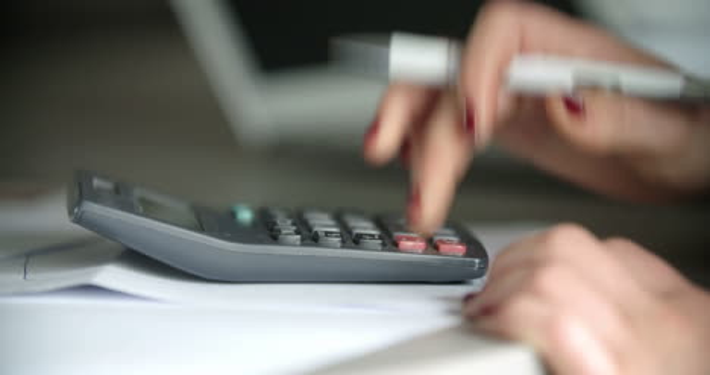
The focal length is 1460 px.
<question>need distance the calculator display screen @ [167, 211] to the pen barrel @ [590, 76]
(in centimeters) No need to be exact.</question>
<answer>I get 15 centimeters.</answer>
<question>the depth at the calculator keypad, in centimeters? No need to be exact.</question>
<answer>Looks like 52 centimeters.</answer>
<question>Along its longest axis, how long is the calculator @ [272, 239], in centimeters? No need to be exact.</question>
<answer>About 14 centimeters.</answer>
